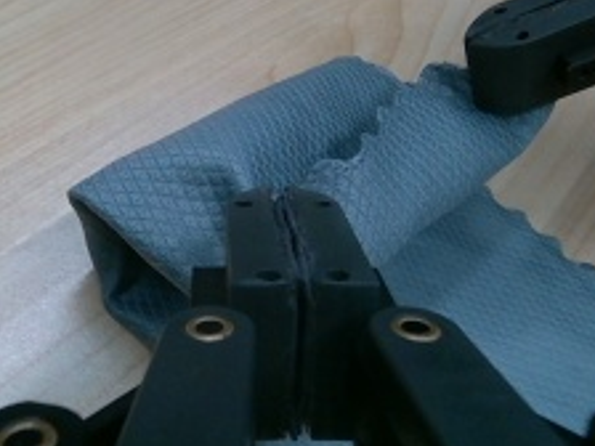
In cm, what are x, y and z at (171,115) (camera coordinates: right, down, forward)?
(-4.1, -3.5, 18.4)

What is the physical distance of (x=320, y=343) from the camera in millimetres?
79

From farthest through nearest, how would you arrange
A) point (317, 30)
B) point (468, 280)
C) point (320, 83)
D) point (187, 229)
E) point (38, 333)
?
1. point (317, 30)
2. point (468, 280)
3. point (320, 83)
4. point (38, 333)
5. point (187, 229)

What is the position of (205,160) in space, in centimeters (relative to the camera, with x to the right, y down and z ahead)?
(-1.8, -1.2, 10.9)

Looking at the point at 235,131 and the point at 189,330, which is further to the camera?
the point at 235,131

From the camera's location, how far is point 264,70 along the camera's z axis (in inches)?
8.25

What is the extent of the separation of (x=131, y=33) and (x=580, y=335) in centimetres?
17.6

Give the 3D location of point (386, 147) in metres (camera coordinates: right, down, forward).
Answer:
(0.018, -0.016, 0.126)

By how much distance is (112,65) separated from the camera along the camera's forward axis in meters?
0.188

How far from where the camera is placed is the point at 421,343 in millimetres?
70

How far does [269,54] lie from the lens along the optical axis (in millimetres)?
215

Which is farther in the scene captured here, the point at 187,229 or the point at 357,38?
the point at 357,38

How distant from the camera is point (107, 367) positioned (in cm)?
13.2

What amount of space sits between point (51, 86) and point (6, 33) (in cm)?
2.9

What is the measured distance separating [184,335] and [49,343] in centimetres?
7.7

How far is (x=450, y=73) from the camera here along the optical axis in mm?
155

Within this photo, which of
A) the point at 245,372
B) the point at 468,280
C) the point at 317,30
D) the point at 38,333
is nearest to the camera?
the point at 245,372

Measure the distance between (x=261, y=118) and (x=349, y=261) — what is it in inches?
2.26

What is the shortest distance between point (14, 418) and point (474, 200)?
168 mm

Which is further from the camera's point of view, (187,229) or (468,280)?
(468,280)

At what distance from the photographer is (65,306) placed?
0.137m

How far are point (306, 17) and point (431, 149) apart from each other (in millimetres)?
128

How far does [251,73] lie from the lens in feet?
0.678
